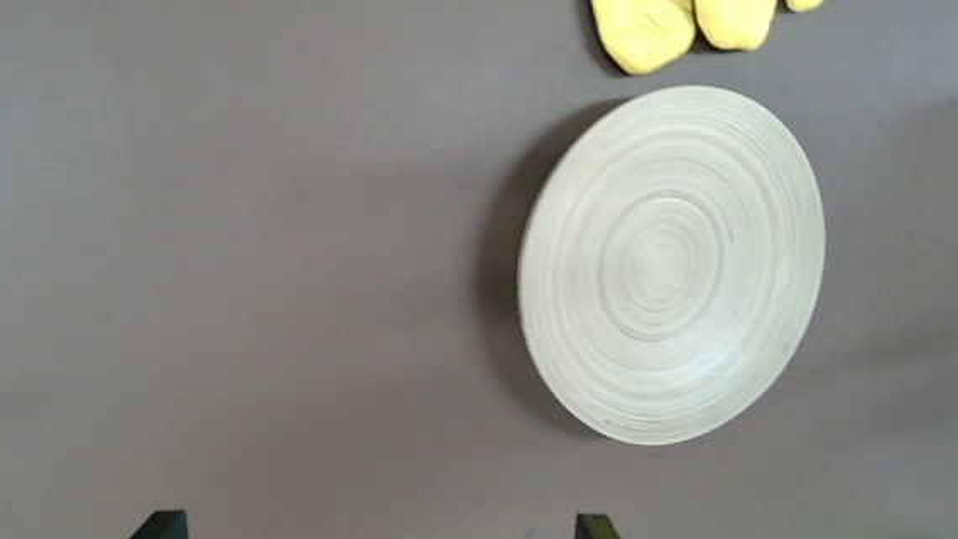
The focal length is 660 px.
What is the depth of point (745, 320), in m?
0.589
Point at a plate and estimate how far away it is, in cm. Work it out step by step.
Pixel: (671, 262)
Endpoints: (590, 426), (752, 101)
Span in pixels = √((752 − 590)² + (426 − 101)²) = 363 px
Actual span ≈ 29.5 cm
Depth = focal length × actual span / span in pixels = 660 × 29.5 / 363 = 53.6 cm
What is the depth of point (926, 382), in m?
0.724
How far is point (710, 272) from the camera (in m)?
0.580
